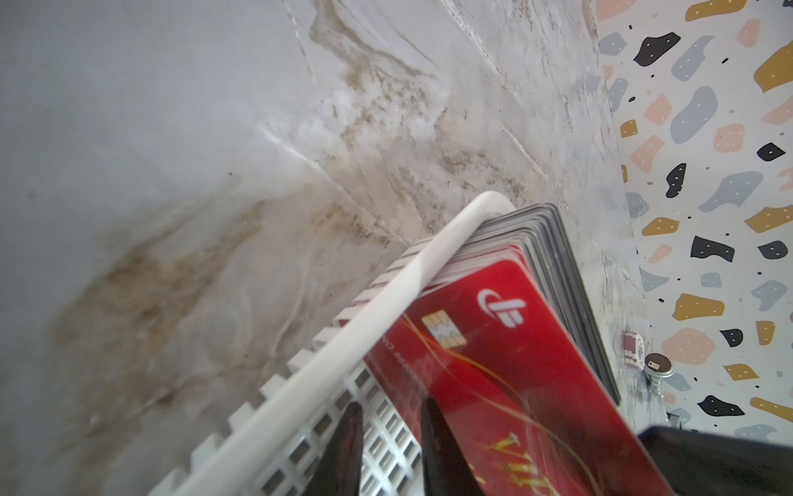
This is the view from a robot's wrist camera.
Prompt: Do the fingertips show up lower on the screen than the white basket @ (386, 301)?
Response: Yes.

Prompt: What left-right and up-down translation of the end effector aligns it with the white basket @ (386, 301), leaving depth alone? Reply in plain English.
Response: It needs 0 inches to the left and 2 inches up.

